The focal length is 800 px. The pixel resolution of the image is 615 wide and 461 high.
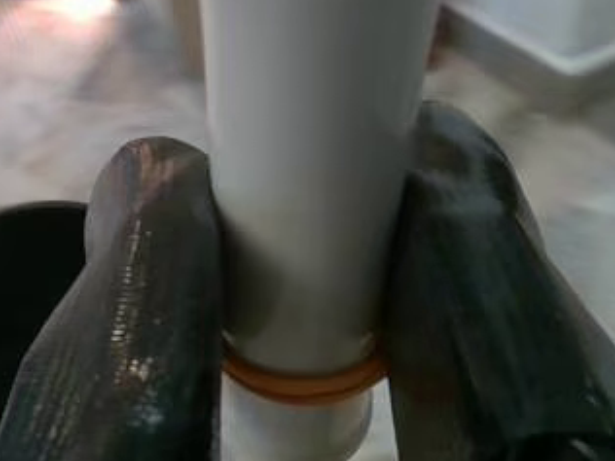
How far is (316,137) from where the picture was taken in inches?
2.78

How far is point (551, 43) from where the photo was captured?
116.9cm

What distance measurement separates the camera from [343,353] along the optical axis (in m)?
0.09

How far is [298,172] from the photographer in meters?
0.07

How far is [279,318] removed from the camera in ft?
0.28

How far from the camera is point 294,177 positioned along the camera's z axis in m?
0.07

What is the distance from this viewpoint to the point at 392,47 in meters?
0.07

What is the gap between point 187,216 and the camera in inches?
2.89

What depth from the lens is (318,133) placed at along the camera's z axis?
0.231 ft
